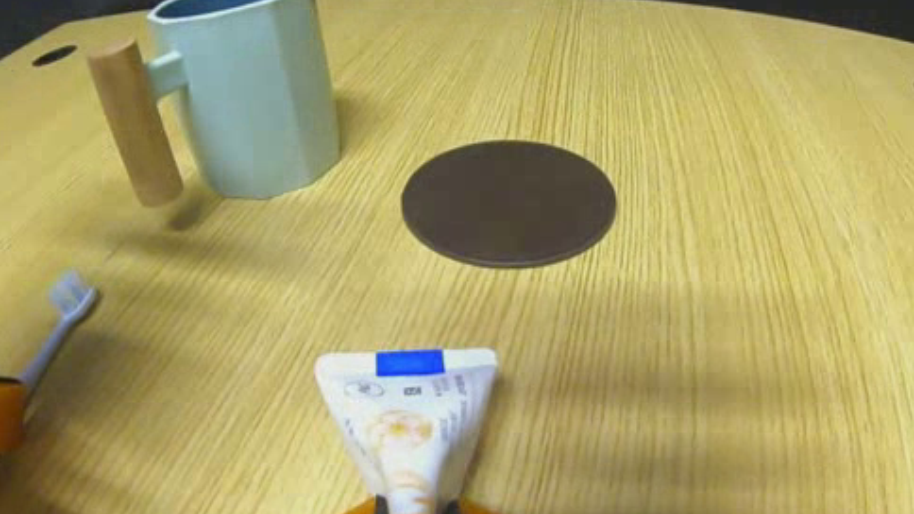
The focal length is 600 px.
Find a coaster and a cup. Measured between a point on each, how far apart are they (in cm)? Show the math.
Coaster: pixel (508, 203), depth ≈ 25.1 cm
Cup: pixel (246, 85), depth ≈ 23.4 cm
Offset in the image plane ≈ 12.2 cm
Depth offset = 25.1 - 23.4 = 1.7 cm
Distance = √(offset in the image plane² + depth offset²) = √(12.2² + 1.7²) = 12.3 cm
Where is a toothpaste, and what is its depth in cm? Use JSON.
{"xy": [408, 416], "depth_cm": 15.1}
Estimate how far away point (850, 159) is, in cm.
25.8
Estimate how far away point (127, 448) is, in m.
0.175
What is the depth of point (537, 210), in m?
0.246
